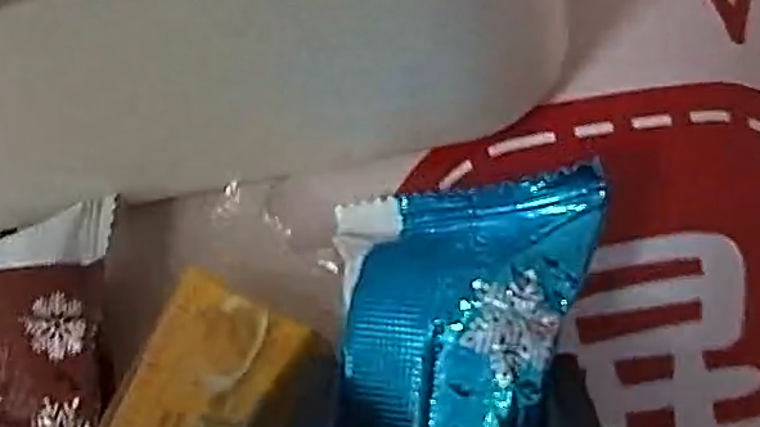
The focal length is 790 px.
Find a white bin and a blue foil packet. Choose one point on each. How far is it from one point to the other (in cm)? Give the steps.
White bin: at (230, 46), depth ≈ 10.8 cm
Blue foil packet: at (468, 419), depth ≈ 10.8 cm
Difference in the image plane ≈ 6.3 cm
Depth difference = 10.8 - 10.8 = 0.0 cm
Total distance = √(difference in the image plane² + depth difference²) = √(6.3² + 0.0²) = 6.3 cm
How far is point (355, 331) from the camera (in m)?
0.12
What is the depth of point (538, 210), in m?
0.12
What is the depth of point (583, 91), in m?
0.15
